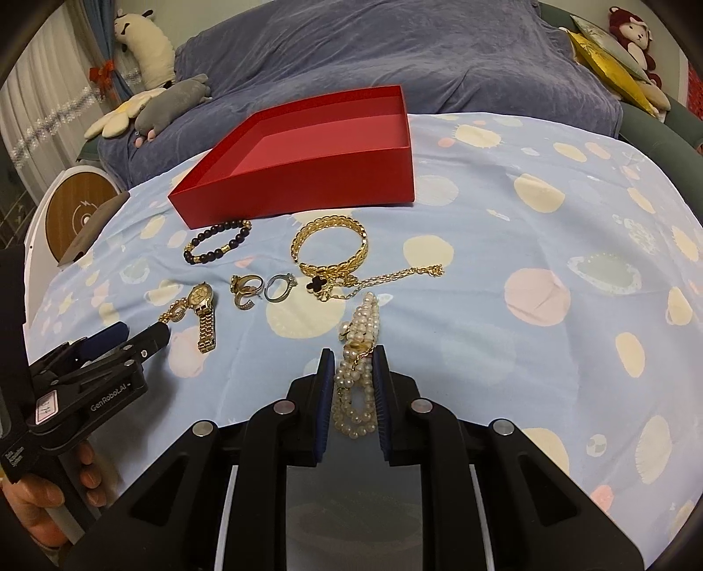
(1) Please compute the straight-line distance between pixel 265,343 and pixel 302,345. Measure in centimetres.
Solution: ~2.4 centimetres
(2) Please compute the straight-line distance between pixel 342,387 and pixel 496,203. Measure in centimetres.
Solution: ~18.9 centimetres
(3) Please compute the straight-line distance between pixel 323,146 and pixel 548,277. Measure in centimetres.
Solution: ~29.0 centimetres
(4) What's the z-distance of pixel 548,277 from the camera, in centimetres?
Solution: ~14.5 centimetres
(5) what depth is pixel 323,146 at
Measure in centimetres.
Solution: ~31.0 centimetres
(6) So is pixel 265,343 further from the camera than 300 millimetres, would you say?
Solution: no
